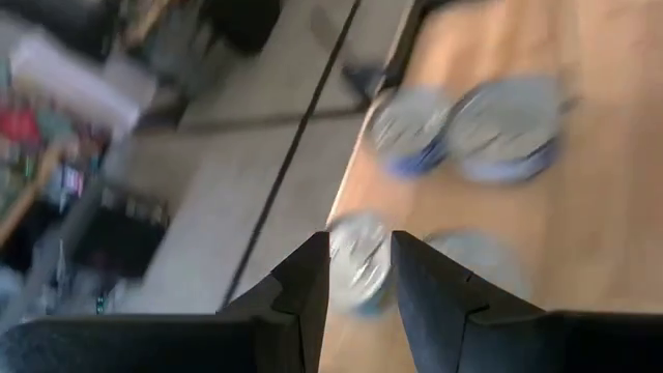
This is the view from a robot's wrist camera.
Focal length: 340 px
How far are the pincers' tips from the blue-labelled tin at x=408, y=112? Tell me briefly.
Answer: 9.3 inches, roughly.
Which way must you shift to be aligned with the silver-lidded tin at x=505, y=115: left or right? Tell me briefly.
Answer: Right, that's it.
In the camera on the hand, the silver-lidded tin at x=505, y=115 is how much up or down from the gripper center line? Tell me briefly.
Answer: A correction of 0.8 inches up.
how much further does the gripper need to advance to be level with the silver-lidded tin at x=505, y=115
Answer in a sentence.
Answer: That'd be 6.6 inches.
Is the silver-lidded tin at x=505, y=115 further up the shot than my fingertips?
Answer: Yes.
